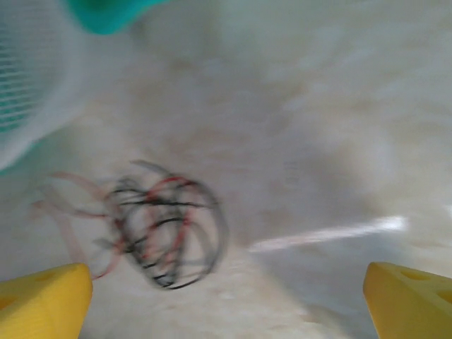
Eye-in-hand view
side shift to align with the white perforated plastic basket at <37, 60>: 10 in to the left.
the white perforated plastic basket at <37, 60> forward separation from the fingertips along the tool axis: 13 in.
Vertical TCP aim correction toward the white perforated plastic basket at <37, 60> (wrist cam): Up.
